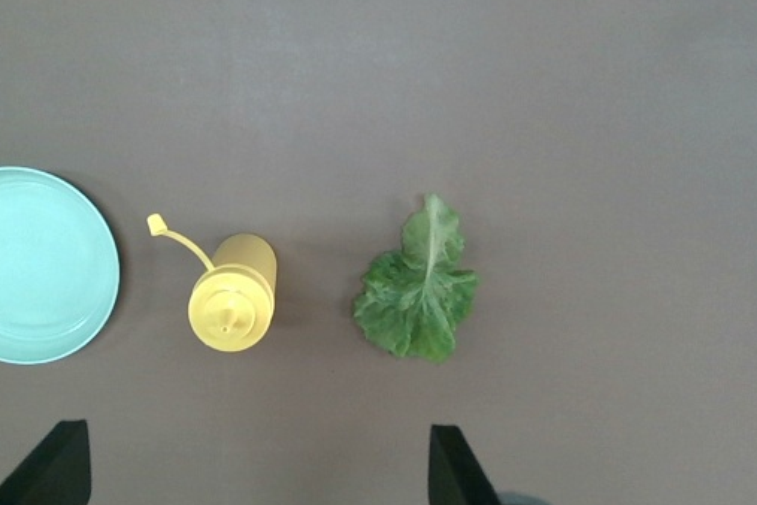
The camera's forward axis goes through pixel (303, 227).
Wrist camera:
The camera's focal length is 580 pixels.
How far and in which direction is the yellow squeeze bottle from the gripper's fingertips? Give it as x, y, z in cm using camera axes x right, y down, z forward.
(-4.0, -0.9, 25.1)
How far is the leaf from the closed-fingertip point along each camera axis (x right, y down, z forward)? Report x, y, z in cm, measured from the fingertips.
(11.6, 1.7, 40.0)
